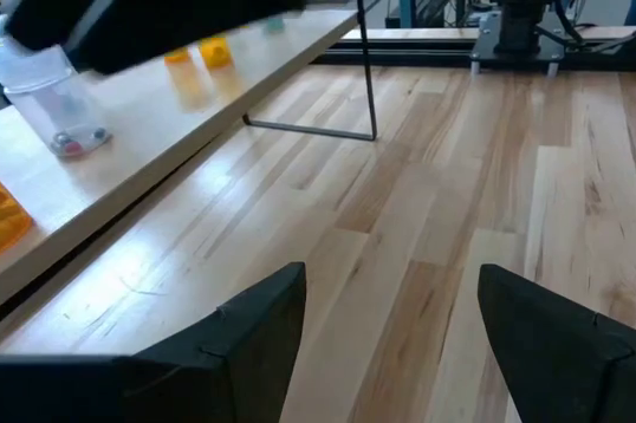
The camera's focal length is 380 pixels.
Projected onto the approach axis, the distance from the fingertips to the orange bottle seen at x=6, y=217 comes to 6.2 centimeters.
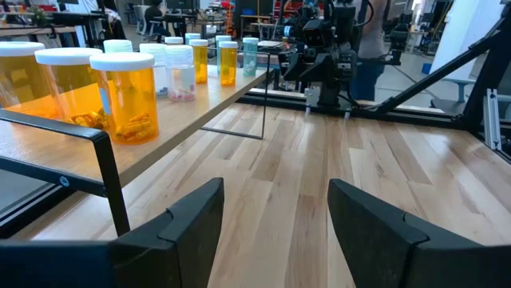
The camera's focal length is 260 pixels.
Projected onto the approach axis, the distance from the fingertips to the white cap seen at x=56, y=56 comes to 9.8 centimeters.
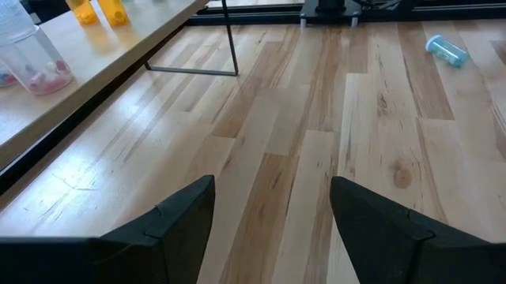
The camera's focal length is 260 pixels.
Projected onto the approach axis, the distance from the fingertips to the pale blue-green bottle seen at x=439, y=46 comes to 33.9 centimeters.
